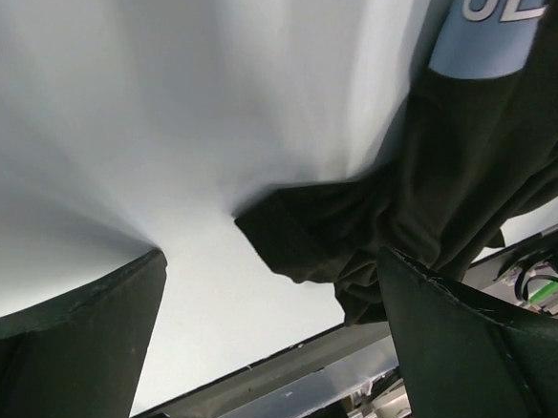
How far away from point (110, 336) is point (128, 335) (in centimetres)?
1.3

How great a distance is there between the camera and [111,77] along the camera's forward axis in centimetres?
8.4

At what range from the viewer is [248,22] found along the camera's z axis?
3.47 inches

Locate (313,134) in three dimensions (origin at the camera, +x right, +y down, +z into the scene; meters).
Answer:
(0.012, -0.026, 0.128)

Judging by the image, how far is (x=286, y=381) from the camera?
16.11 inches

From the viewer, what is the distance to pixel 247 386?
35.8 cm

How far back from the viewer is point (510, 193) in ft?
0.54

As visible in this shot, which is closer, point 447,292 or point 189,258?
point 447,292

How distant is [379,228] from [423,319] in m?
0.07

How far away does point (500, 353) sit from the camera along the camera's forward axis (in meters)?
0.07

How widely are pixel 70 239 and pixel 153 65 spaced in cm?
6.5

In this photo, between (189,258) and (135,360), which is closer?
(135,360)

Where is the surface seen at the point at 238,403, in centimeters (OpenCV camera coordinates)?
(-4.4, 20.7, 39.2)

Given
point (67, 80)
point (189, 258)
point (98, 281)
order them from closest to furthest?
1. point (67, 80)
2. point (98, 281)
3. point (189, 258)

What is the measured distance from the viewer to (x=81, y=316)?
0.09 metres

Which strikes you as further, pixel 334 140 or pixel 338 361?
pixel 338 361

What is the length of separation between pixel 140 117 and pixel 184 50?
0.069ft

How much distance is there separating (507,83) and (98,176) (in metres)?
0.12

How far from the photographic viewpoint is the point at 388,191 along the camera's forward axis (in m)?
0.16

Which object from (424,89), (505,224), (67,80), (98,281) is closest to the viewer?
(67,80)

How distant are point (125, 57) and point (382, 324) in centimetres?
38.1

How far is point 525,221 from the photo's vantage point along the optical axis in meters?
0.35

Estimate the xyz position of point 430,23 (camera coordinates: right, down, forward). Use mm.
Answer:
(47, -57, 114)
